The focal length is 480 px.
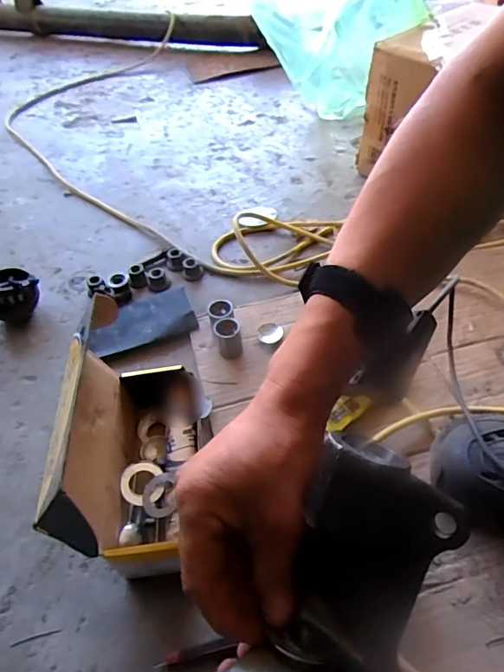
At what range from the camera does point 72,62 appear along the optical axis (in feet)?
3.989

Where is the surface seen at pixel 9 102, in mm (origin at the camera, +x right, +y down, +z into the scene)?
(-545, -523, 1079)

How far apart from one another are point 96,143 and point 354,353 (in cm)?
82.9

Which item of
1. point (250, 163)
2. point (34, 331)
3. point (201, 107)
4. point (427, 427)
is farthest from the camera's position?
point (201, 107)

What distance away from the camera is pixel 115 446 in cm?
43.3

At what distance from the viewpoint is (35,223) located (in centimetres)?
76.6

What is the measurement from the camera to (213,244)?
27.09 inches

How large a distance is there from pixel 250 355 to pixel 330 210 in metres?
0.321

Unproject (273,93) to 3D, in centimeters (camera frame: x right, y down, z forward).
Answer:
(4.6, -52.2, 103.4)

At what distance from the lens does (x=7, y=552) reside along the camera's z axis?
43.8cm

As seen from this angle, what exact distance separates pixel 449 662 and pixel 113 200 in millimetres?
745

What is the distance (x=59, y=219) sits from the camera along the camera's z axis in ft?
2.521

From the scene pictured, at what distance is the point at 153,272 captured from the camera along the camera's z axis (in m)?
0.644

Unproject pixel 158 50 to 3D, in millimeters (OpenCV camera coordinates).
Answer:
(-236, -723, 1220)

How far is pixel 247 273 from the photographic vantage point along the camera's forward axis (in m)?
0.655

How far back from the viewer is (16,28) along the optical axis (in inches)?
51.82

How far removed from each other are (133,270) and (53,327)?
5.01 inches

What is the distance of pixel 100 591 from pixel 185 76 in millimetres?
1084

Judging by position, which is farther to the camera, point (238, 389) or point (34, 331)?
point (34, 331)

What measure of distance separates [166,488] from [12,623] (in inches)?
6.36

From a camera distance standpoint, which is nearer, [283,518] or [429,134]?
[283,518]

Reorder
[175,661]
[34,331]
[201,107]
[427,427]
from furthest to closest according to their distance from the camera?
1. [201,107]
2. [34,331]
3. [427,427]
4. [175,661]

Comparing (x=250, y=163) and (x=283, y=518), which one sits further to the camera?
(x=250, y=163)
